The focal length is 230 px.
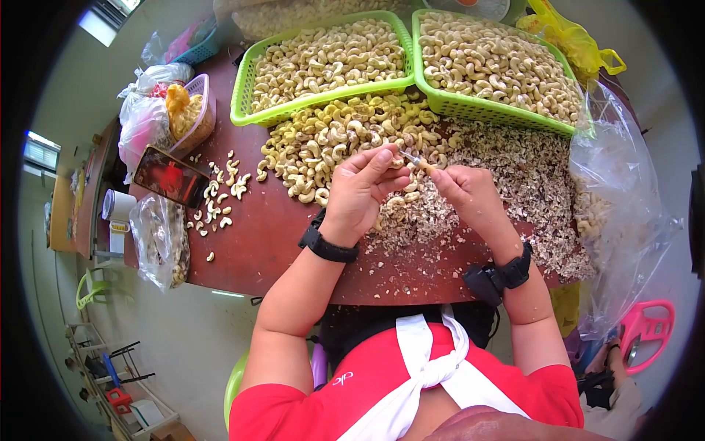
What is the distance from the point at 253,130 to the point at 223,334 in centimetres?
99.9

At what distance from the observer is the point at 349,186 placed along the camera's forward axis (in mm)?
245

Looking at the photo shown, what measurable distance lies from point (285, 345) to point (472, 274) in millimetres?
262

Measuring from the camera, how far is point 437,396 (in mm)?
186

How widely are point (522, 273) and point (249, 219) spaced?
0.43 metres

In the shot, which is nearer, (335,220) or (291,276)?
(335,220)

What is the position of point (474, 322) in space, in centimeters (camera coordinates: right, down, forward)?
(22.9, 20.7, 39.0)

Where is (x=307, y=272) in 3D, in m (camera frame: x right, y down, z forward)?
(-0.068, 0.062, 0.268)

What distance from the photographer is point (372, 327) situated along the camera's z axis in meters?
0.37

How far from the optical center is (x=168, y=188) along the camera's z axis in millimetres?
309

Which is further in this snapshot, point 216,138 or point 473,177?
point 216,138

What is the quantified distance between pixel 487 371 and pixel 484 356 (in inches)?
1.27

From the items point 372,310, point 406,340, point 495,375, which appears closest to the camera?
point 495,375

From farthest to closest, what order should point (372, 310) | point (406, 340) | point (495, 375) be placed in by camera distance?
1. point (372, 310)
2. point (406, 340)
3. point (495, 375)

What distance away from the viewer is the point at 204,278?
0.36 m

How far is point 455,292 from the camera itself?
30.6 cm

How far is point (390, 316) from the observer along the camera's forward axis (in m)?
0.37

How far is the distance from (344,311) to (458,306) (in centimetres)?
22.0

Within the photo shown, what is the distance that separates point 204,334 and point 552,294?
1.70m

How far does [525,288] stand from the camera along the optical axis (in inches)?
9.04

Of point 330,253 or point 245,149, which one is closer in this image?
point 330,253

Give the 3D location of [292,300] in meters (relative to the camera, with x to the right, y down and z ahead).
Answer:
(-0.090, 0.101, 0.268)

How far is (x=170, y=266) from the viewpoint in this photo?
291 mm
